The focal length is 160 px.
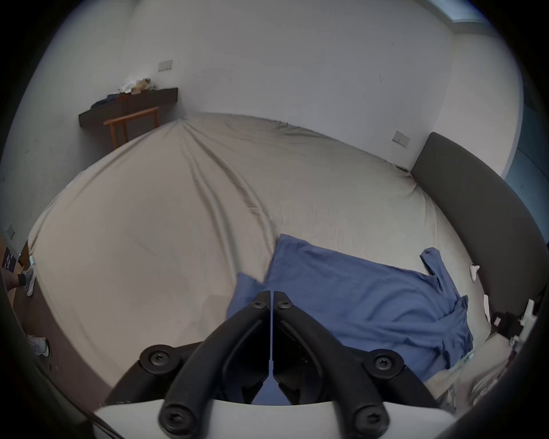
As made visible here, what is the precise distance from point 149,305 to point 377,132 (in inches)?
62.90

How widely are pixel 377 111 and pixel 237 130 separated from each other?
3.567ft

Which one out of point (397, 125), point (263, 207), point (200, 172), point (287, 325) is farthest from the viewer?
point (397, 125)

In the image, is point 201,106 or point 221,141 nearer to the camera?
point 221,141

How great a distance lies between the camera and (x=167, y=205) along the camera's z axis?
31.8 cm

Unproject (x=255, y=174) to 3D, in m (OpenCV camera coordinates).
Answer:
(-0.059, -0.141, 0.481)

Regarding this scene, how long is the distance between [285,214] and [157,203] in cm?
30.8

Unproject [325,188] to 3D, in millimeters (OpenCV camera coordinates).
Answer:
(166, -105, 510)

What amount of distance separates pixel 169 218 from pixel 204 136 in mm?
562

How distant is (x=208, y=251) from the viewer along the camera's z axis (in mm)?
266

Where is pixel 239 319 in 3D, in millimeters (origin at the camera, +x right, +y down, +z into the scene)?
(-18, 50, 71)

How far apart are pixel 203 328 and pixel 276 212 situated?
277mm

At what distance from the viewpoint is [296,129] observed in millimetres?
1061

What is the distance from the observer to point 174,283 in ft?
0.689

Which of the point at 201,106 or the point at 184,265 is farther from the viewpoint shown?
the point at 201,106

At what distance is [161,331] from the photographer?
0.505ft

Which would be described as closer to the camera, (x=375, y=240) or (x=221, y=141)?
(x=375, y=240)

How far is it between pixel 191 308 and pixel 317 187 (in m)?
0.462

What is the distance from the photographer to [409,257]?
35.8 cm

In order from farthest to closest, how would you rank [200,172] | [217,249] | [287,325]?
1. [200,172]
2. [217,249]
3. [287,325]

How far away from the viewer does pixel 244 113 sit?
3.661 ft

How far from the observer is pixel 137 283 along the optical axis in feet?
0.618

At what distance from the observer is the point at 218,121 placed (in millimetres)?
902
